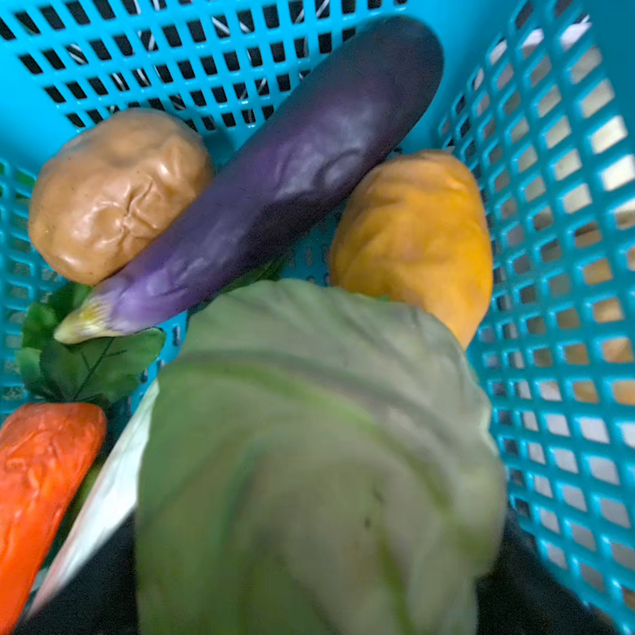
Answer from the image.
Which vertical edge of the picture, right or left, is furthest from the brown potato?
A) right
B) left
A
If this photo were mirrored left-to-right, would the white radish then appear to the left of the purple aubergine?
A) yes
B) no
B
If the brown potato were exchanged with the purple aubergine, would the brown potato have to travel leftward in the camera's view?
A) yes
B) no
B
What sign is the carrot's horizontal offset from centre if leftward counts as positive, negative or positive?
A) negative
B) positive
B
